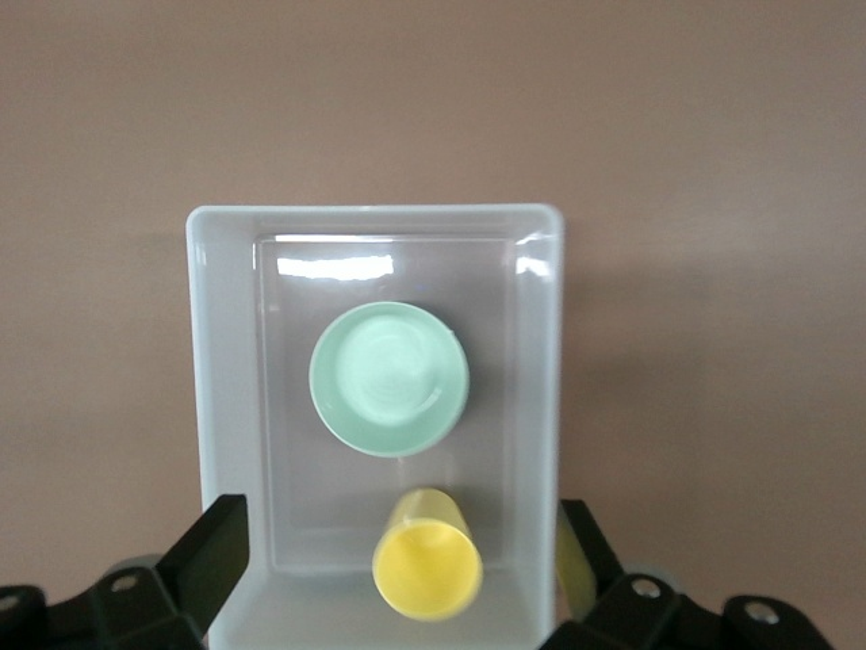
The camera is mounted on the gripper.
Camera-wise, the bowl at x=389, y=378 or the bin at x=372, y=215, which is closer? -> bin
To pick up the cup at x=426, y=561, how wide is it across in centimetres? Just the number. -> 7.5
